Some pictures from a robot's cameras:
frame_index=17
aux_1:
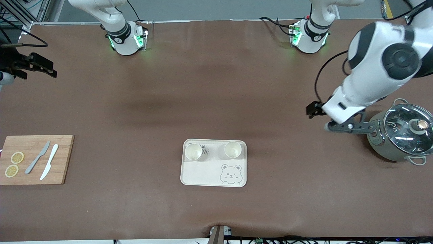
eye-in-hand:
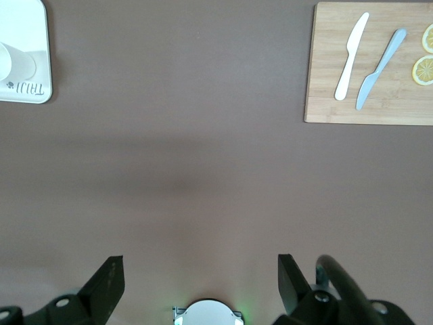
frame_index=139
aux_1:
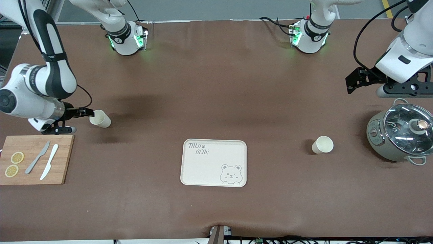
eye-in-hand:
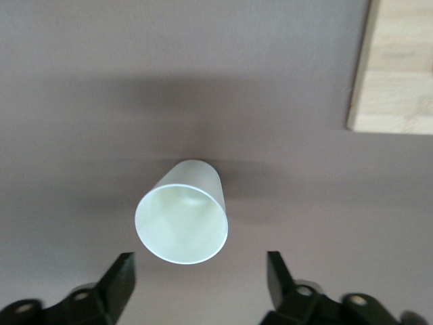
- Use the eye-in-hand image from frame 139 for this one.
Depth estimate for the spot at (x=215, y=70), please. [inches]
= 9.5
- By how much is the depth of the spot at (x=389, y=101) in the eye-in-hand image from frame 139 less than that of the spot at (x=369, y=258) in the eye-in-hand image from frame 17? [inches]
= 17.0
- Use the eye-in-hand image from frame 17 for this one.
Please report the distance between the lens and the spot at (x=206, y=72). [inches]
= 22.3
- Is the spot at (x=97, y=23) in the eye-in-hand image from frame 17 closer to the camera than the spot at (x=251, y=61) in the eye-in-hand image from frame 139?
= No
